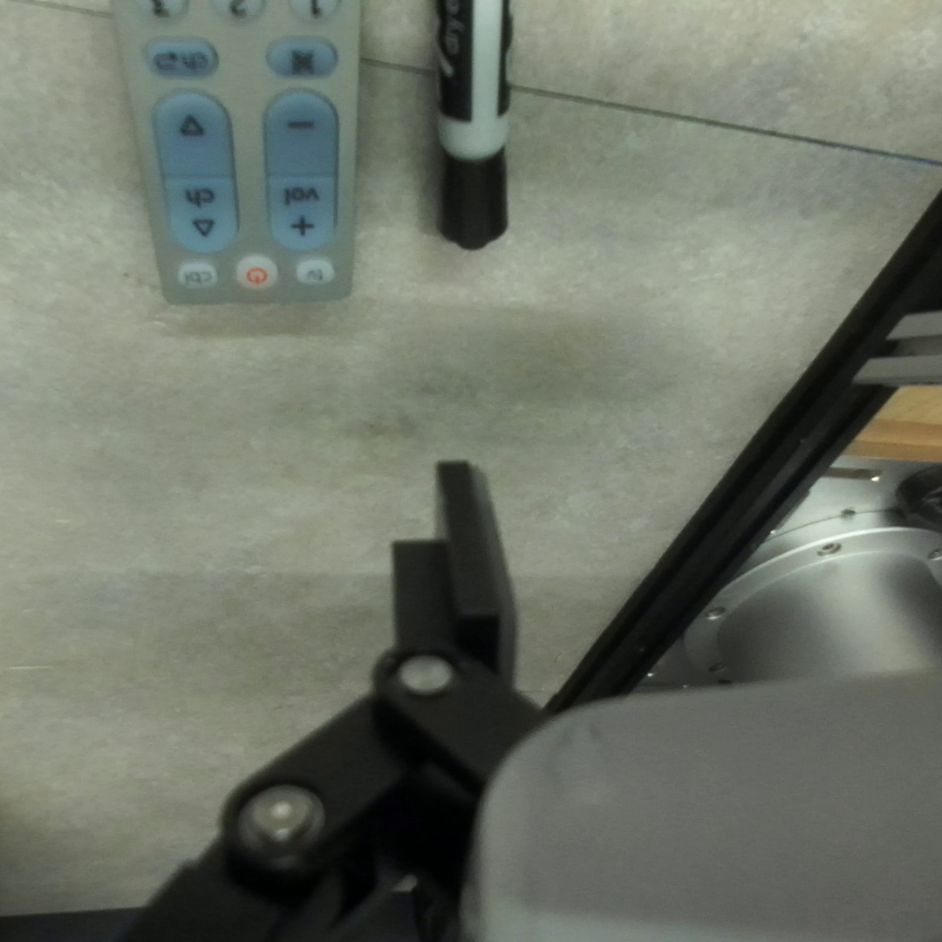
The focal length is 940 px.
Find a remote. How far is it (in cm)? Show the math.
Location: (241, 66)
Opposite edges: (139, 151), (355, 151)
Apparent span = 355 - 139 = 216 px
True span ≈ 4.6 cm
Depth = focal length * true span / apparent span = 940 * 4.6 / 216 = 20.0 cm
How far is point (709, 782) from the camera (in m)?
0.07
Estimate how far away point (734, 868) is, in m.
0.07
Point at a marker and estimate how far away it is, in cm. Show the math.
Location: (474, 142)
Opposite edges: (438, 125), (506, 123)
Apparent span = sqrt((506 - 438)^2 + (125 - 123)^2) = 68 px
True span ≈ 1.5 cm
Depth = focal length * true span / apparent span = 940 * 1.5 / 68 = 20.7 cm
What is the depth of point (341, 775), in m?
0.10
